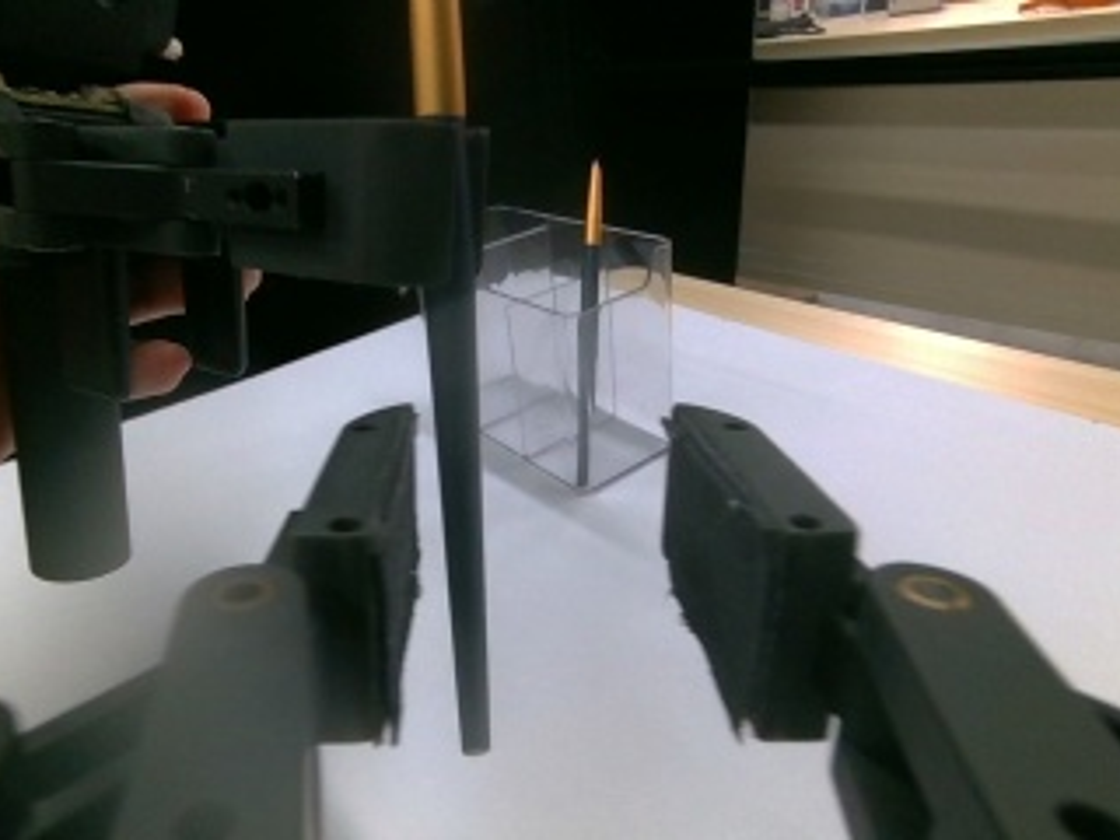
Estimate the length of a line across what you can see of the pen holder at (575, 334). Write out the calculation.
True span ≈ 12.5 cm
Edge pixels: (574, 222), (574, 484)
Span in pixels = 484 − 222 = 262 px
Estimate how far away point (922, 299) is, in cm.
145.6
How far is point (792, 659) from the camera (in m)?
0.075
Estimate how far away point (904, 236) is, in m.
1.442
